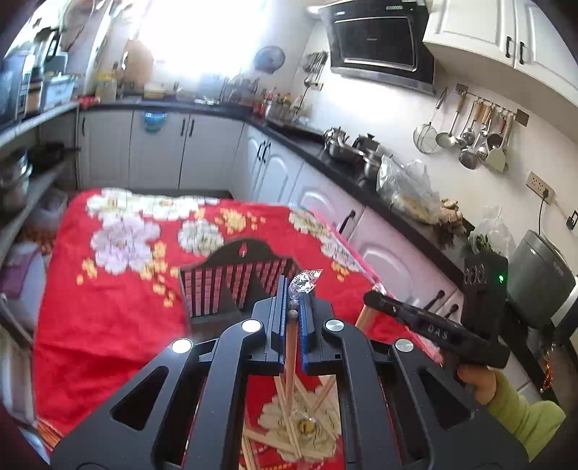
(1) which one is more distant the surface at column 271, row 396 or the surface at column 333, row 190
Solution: the surface at column 333, row 190
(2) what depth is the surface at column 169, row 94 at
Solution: about 1.413 meters
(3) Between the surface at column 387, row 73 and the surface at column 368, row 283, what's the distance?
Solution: about 1.215 meters
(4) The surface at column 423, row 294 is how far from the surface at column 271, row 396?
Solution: about 0.491 meters
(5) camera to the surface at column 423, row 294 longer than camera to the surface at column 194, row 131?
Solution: nope
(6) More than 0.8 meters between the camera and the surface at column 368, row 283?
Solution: nope
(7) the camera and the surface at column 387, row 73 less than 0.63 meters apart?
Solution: nope
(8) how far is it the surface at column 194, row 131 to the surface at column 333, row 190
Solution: about 1.115 meters
